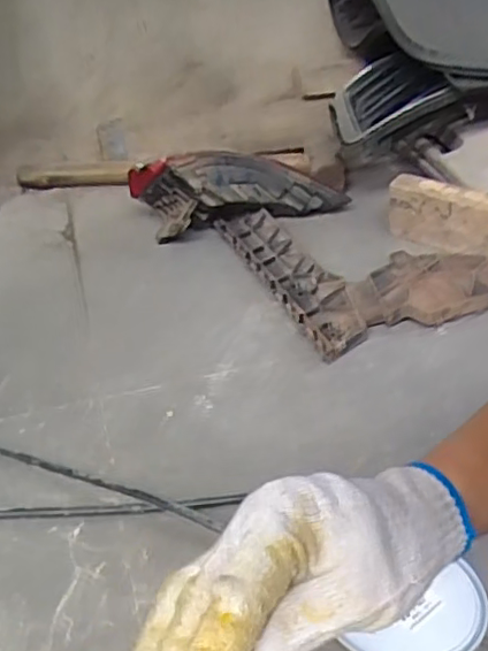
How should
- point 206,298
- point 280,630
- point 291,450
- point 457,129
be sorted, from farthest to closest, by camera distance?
point 457,129 → point 206,298 → point 291,450 → point 280,630

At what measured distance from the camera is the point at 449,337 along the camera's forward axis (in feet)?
3.058

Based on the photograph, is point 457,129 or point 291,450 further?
point 457,129

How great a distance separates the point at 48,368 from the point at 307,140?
0.794 m

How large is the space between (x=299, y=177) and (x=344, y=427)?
0.541 metres

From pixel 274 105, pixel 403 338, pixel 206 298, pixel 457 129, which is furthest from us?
pixel 274 105

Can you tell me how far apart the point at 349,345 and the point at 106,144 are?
865mm

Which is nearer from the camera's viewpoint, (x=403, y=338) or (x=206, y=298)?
(x=403, y=338)

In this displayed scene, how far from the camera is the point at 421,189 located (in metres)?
1.087

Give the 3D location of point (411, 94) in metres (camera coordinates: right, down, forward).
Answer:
(0.271, -0.369, 1.146)

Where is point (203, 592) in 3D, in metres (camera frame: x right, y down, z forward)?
(-0.017, 0.111, 0.284)

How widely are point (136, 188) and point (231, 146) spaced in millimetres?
312

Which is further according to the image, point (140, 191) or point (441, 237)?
point (140, 191)

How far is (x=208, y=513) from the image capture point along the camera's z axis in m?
0.694

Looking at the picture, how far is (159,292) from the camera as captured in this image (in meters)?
1.055

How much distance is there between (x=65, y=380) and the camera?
0.905 m

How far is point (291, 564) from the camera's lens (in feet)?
0.911

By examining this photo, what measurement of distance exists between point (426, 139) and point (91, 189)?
0.650m

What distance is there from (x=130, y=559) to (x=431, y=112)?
79.8 centimetres

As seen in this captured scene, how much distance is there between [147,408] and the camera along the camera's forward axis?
85.8cm

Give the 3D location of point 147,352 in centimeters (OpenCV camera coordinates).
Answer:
(-12.6, 3.7, 93.2)

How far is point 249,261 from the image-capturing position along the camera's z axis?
1109 millimetres

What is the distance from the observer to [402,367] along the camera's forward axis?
0.880 meters
